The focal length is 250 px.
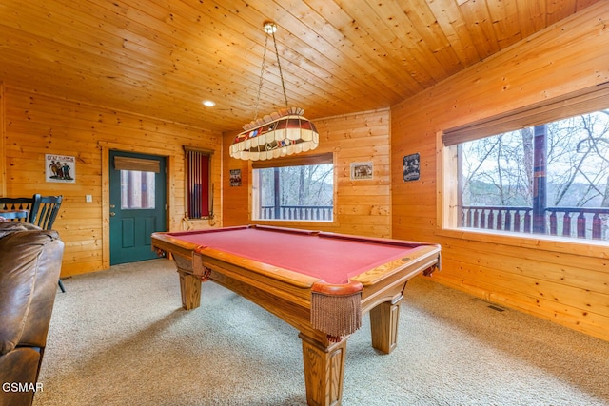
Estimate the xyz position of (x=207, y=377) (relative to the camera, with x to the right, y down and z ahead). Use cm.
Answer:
(-59, 107, 154)

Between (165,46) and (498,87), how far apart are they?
3.27 meters

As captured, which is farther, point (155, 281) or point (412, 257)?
point (155, 281)

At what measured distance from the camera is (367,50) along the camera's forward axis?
96.4 inches

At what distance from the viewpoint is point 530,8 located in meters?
1.96

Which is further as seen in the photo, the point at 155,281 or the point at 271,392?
the point at 155,281

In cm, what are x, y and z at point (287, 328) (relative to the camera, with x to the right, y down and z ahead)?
(-14, 105, 211)

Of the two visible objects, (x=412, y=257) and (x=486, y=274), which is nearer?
(x=412, y=257)

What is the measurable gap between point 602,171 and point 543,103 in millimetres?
995

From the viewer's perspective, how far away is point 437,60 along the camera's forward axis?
8.68 ft

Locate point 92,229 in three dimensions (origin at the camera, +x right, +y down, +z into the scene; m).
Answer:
(-3.17, 0.40, 3.77)

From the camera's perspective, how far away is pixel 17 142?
3.20m

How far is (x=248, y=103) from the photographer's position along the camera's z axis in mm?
3754

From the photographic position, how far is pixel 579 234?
96.6 inches

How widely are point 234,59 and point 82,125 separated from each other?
273 centimetres

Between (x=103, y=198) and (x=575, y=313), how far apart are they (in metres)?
5.68

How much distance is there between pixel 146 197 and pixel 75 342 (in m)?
2.94

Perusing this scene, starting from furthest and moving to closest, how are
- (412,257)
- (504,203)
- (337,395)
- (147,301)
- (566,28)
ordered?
(504,203), (147,301), (566,28), (412,257), (337,395)

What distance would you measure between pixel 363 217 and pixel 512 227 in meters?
1.83

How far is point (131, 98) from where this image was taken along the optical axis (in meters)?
3.51

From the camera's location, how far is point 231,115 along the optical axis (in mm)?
4258

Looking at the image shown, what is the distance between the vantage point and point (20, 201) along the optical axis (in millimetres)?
2648

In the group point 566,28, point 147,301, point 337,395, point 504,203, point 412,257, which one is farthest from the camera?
point 504,203
